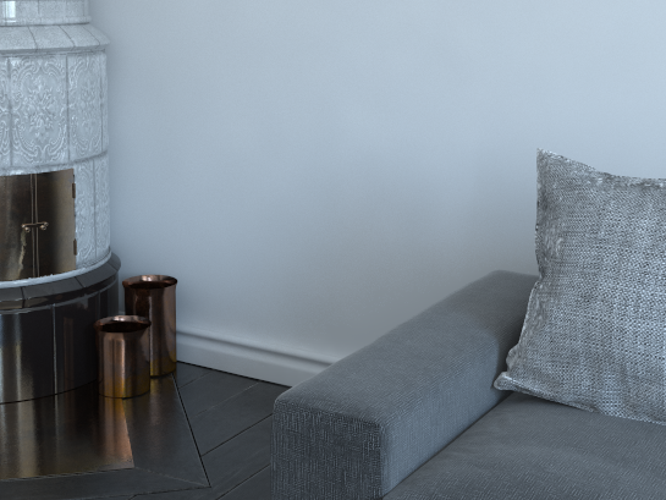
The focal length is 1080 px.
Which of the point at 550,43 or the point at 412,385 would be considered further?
the point at 550,43

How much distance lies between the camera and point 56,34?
3.05 metres

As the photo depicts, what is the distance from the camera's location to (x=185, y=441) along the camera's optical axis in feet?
9.60

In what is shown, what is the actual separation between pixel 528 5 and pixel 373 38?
0.46 metres

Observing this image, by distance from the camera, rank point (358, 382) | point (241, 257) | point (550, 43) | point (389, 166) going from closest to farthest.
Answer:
point (358, 382) → point (550, 43) → point (389, 166) → point (241, 257)

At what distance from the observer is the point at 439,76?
2893 millimetres

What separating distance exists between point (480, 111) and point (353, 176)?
435mm

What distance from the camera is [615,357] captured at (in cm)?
206

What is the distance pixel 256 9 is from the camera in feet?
10.3

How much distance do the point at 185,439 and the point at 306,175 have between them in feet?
2.68

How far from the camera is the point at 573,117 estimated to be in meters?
2.74

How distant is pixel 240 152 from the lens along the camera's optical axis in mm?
3273

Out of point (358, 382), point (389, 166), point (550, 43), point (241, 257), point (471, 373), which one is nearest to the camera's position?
point (358, 382)

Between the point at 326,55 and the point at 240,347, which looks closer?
the point at 326,55

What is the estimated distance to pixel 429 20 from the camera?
287cm

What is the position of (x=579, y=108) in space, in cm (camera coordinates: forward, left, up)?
(272, -62, 36)

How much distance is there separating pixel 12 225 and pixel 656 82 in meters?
1.80

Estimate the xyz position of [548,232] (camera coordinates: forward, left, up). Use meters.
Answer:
(2.23, -0.43, 0.04)

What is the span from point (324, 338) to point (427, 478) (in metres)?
1.39

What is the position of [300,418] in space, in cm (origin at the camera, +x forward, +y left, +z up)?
(190, 6, -28)

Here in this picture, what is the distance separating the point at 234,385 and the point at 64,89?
103 cm

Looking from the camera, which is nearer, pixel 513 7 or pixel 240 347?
pixel 513 7

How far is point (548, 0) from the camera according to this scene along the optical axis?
8.87 ft
